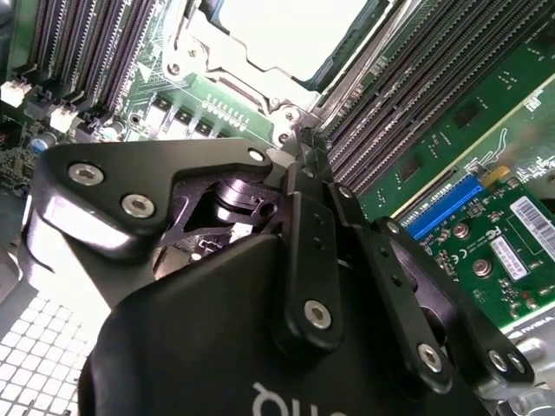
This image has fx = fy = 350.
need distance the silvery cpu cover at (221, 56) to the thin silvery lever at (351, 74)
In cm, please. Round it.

5 centimeters

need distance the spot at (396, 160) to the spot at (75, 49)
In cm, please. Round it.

15 centimeters

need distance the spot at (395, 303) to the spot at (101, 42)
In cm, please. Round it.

15 centimeters

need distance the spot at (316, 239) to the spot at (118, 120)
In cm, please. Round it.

12 centimeters

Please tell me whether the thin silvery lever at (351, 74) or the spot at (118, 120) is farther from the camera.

the spot at (118, 120)

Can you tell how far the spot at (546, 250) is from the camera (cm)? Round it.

12 centimeters

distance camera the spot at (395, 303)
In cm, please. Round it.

8 centimeters

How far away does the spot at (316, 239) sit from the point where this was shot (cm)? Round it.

9 centimeters

